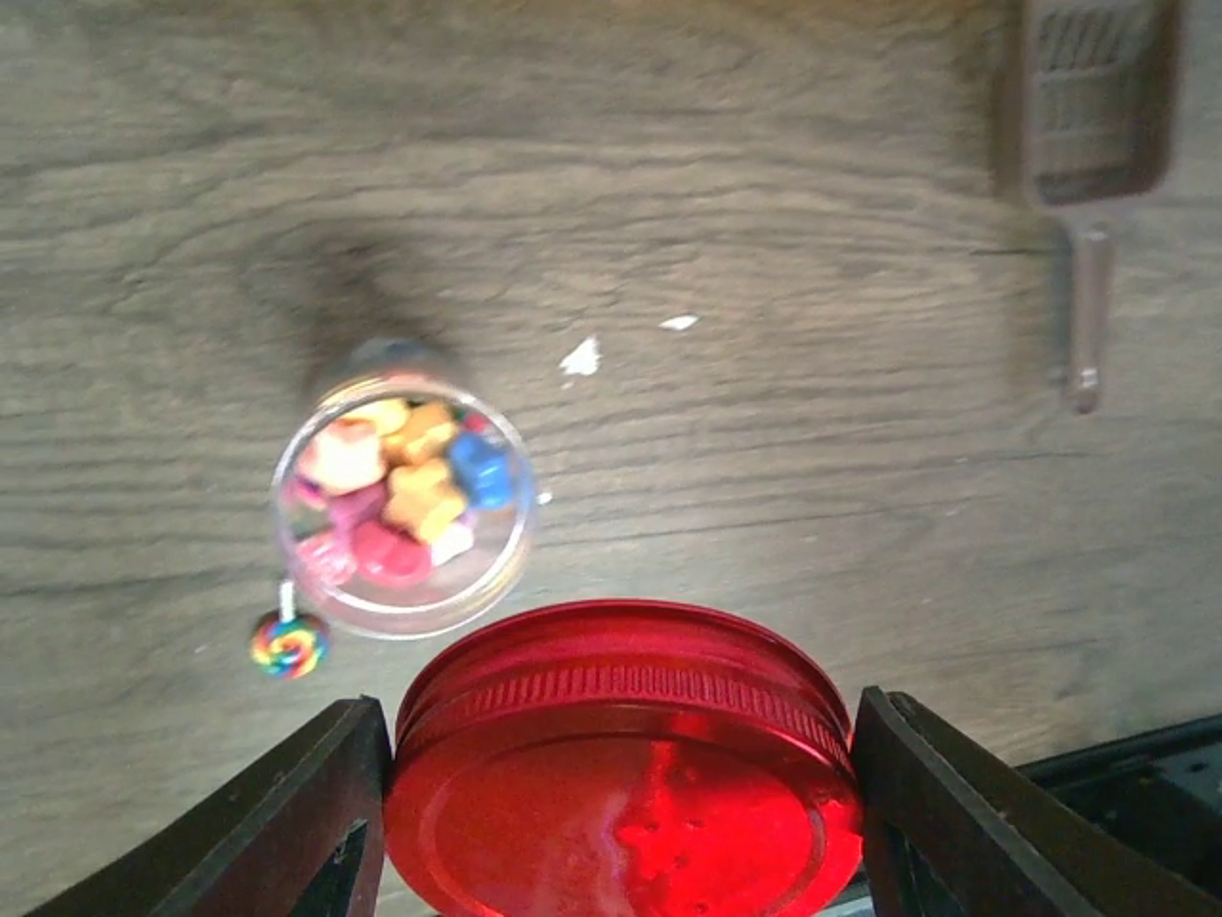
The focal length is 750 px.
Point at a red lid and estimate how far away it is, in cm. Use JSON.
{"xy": [617, 755], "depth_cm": 8.2}
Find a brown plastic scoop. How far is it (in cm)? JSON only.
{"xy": [1093, 65], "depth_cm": 34.0}
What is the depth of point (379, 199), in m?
0.265
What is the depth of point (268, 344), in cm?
26.5
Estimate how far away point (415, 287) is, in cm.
27.6
